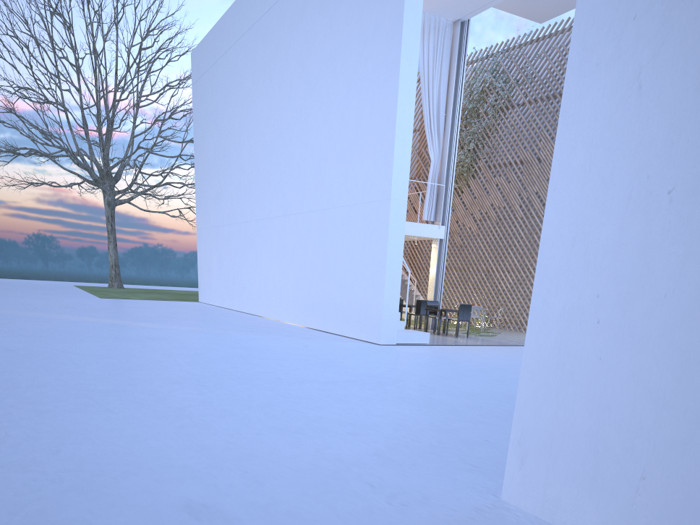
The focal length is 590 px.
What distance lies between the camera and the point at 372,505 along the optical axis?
1655mm

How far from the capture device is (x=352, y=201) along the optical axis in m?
7.17

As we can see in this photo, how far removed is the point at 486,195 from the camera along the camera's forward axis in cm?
1083

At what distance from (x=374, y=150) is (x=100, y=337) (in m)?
3.26

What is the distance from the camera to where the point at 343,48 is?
298 inches

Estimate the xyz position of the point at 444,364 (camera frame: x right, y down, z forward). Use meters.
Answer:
(0.81, 0.82, 5.16)

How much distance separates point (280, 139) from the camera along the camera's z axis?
914 centimetres

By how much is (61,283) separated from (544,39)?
1495 centimetres

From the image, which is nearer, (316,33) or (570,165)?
(570,165)

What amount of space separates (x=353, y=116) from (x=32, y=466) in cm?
587

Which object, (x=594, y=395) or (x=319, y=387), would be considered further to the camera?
(x=319, y=387)

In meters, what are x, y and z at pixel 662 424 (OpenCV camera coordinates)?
(0.73, 0.35, 1.35)

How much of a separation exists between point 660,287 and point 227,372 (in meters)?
3.10

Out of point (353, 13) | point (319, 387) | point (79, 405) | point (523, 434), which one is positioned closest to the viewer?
point (523, 434)

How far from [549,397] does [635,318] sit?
322mm

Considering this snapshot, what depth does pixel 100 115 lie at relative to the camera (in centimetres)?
1665

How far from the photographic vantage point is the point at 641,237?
4.92 feet

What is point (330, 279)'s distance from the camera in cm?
756

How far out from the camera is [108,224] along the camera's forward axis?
18.1 metres

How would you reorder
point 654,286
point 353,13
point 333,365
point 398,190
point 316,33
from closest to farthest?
point 654,286, point 333,365, point 398,190, point 353,13, point 316,33

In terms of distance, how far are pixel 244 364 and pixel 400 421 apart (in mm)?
1938

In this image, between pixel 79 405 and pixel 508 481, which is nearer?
pixel 508 481

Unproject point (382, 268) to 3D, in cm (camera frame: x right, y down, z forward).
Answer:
(33, 7, 649)
